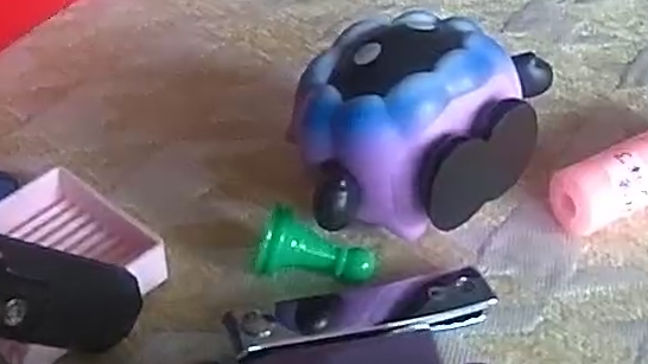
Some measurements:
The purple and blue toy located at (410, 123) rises 47 millimeters from the work surface.
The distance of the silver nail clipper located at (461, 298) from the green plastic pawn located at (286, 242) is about 39 millimeters.
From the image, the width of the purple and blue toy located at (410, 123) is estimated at 52 millimeters.
